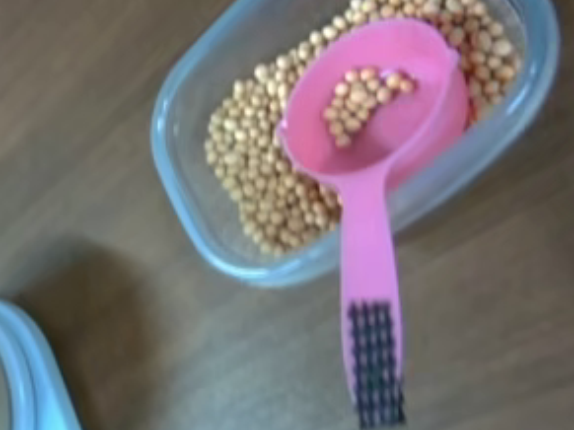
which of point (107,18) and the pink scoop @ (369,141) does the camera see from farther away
point (107,18)
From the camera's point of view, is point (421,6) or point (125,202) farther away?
point (125,202)
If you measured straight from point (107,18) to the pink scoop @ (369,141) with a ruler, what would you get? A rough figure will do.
9 inches
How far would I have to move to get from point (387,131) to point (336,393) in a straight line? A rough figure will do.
5 inches
